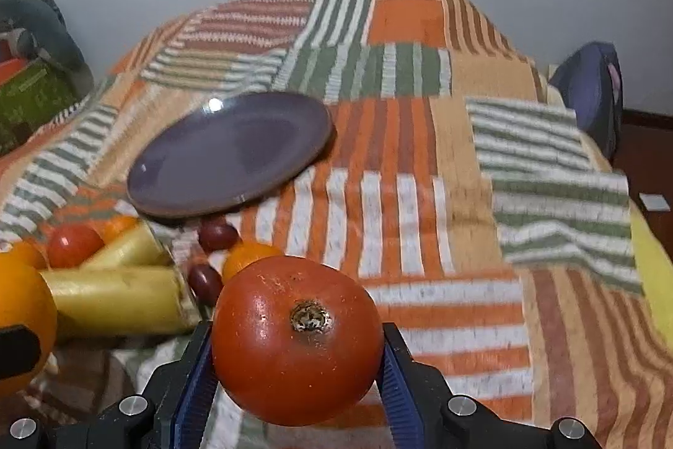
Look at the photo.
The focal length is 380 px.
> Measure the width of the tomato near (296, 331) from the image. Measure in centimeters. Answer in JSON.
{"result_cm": 4.7}
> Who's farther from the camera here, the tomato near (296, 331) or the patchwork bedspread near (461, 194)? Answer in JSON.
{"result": "patchwork bedspread"}
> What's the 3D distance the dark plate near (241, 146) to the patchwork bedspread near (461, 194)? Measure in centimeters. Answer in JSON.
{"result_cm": 20.1}
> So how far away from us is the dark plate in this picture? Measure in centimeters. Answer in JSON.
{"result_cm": 34.2}
